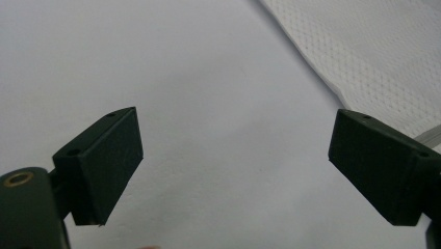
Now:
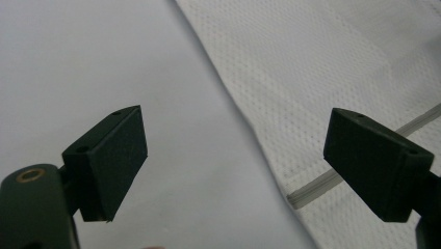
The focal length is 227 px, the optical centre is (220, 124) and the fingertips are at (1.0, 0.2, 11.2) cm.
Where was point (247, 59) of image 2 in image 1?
[330, 38]
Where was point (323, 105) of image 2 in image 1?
[404, 74]
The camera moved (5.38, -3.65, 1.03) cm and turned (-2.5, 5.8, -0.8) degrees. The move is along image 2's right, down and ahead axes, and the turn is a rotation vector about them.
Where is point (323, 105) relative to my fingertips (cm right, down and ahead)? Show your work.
Same point in image 1: (404, 74)
Lens distortion: small
Corrected for the turn = (404, 74) rotated by (2.5, -5.8, 0.8) degrees = (371, 70)
Disparity in x = 371 - 323 = 48 px
Pixels from centre = 371 - 220 = 151 px
Depth = (focal length * move right - pixels from centre * move ahead) / disparity = (227 * 5.38 - 151 * 1.03) / 48 = (1221.26 - 155.53) / 48 = 1065.73 / 48 = 22.2 cm
Right of the camera = (x - centre x) * depth / focal length = (323 - 220) * 22.2 / 227 = 10.1 cm
Down from the camera = (y - centre y) * depth / focal length = (105 - 124) * 22.2 / 227 = -1.9 cm
From the fingertips = (right, down, depth) - fingertips = (10.1, -1.9, 22.2) - (1.0, 0.2, 11.2) = (9.1, -2.1, 11.0) cm
Would closing now pinch that exact spot? no
